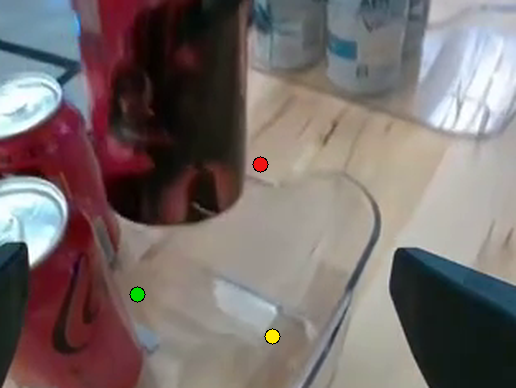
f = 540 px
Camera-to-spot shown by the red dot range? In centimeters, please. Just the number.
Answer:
40.2
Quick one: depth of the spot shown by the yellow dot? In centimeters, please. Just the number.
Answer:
30.3
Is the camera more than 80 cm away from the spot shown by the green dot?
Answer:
No
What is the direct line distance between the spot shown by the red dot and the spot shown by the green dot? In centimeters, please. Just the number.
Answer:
13.7
